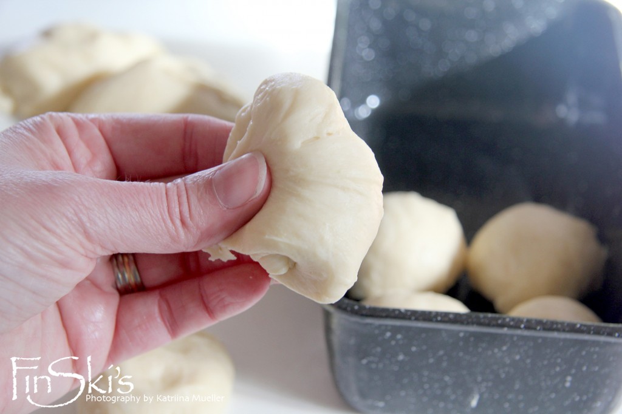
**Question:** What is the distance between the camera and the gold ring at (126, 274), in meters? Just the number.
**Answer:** 0.28

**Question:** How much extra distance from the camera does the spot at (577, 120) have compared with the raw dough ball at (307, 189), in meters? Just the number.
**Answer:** 0.16

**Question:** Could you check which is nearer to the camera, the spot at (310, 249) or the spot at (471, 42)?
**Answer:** spot at (310, 249)

